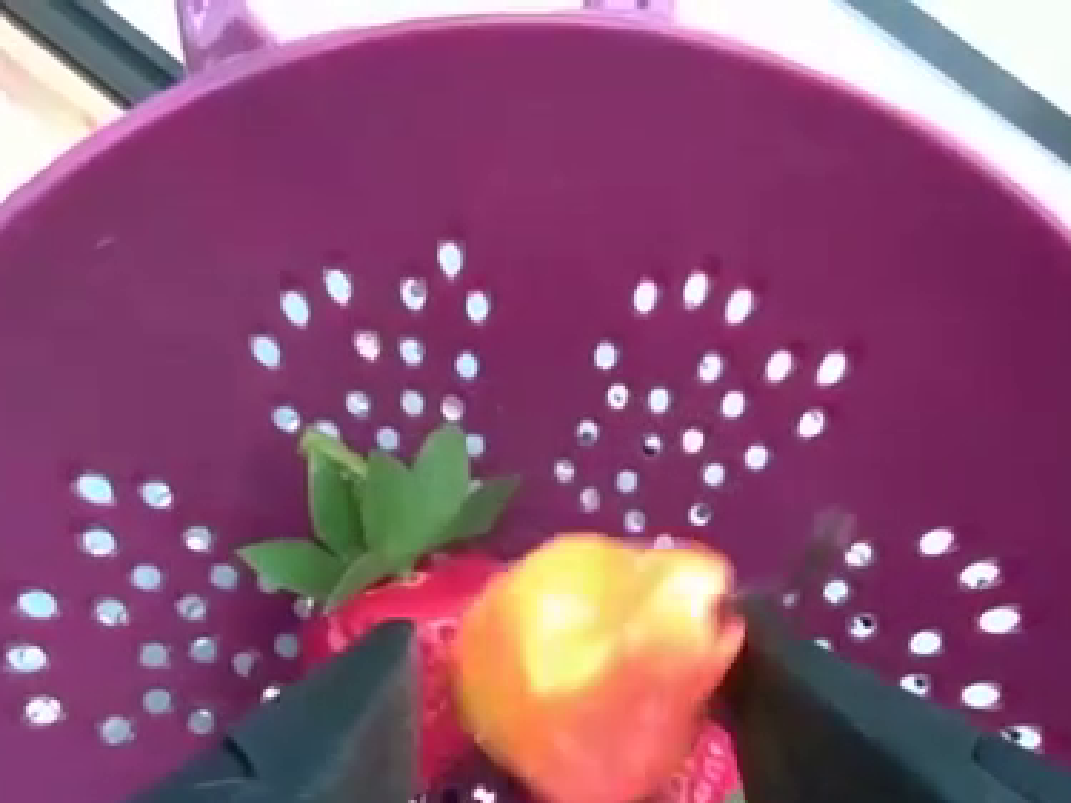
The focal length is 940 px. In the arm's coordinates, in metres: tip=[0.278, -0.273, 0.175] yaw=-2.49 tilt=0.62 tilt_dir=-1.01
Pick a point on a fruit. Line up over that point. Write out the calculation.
Fruit: at (592, 672)
Spot straight below the gripper: (593, 666)
Error right in the image ~ -0.001 m
Error up in the image ~ -0.001 m
Image right, in the arm's axes = (cos(yaw), sin(yaw)) = (cos(-2.49), sin(-2.49)) = (-0.795, -0.606)
Image up, in the arm's axes = (-sin(yaw), cos(yaw)) = (0.606, -0.795)
Move = error right * image right + error up * image up = -0.001 * (-0.795, -0.606) + (-0.001) * (0.606, -0.795) = (0.000, 0.001) m
New position = tip + move = (0.278, -0.273) + (0.000, 0.001) = (0.278, -0.272) m
Length of the move = sqrt(0.000**2 + 0.001**2) = 0.001 m
Lined up already (within 0.02 m)? 0.001 < 0.02, so yes
